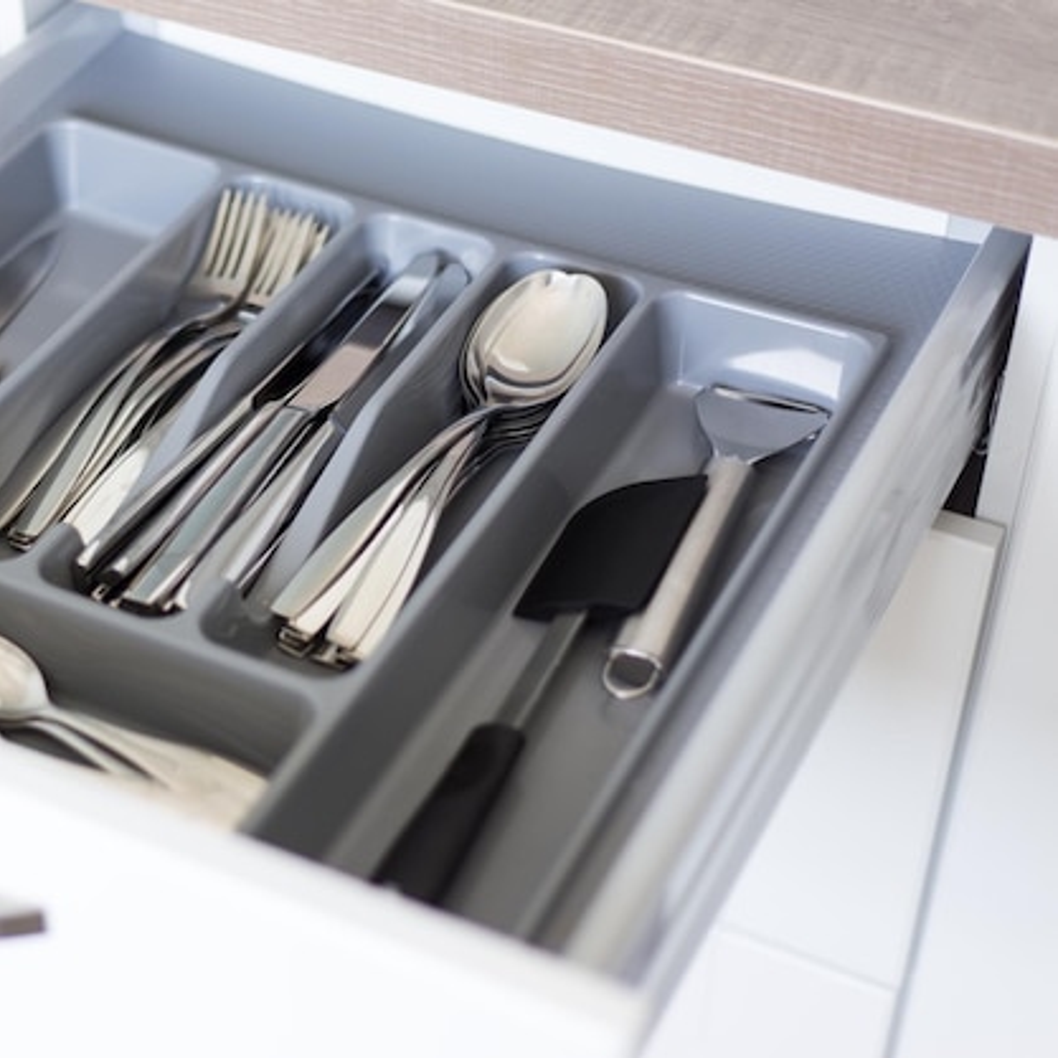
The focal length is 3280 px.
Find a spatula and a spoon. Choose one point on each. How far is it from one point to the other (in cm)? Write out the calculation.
Spatula: at (561, 597), depth ≈ 129.9 cm
Spoon: at (419, 493), depth ≈ 134.4 cm
Difference in the image plane ≈ 6.8 cm
Depth difference = 134.4 - 129.9 = 4.5 cm
Total distance = sqrt(difference in the image plane^2 + depth difference^2) = sqrt(6.8^2 + 4.5^2) = 8.2 cm
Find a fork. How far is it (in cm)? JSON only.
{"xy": [140, 374], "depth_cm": 142.0}
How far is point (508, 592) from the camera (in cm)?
132.2
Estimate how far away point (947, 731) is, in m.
1.479
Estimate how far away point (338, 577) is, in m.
1.307
